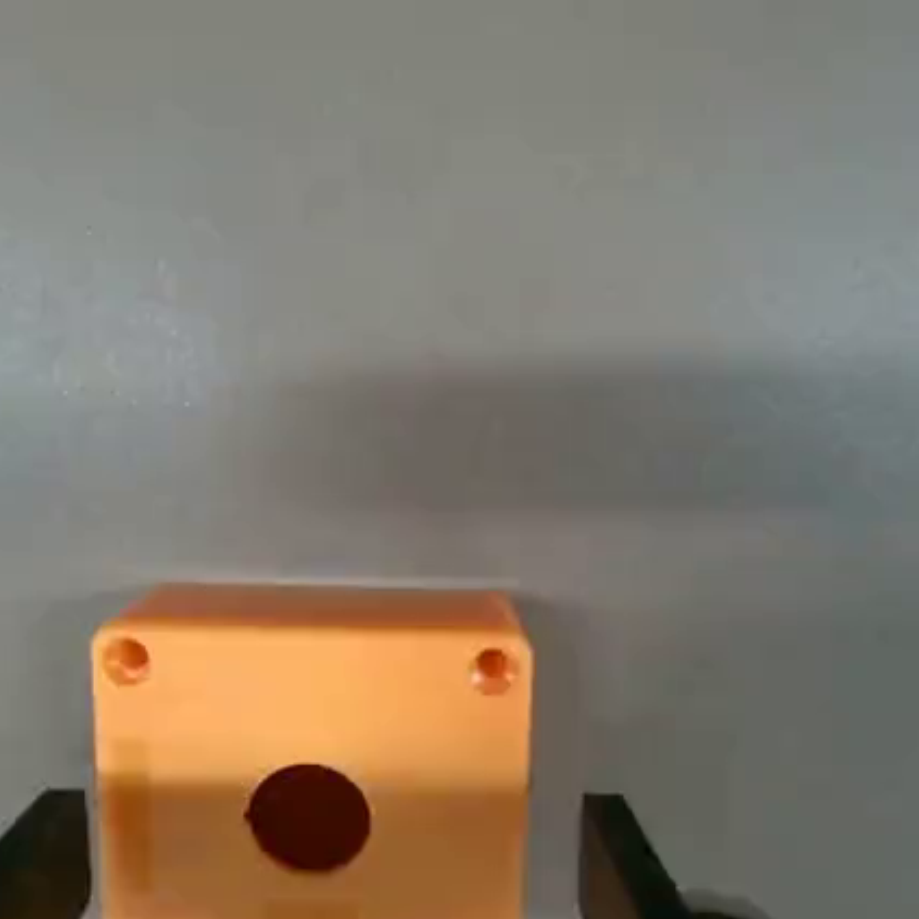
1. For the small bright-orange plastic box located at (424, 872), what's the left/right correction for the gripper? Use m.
right: 0.016 m
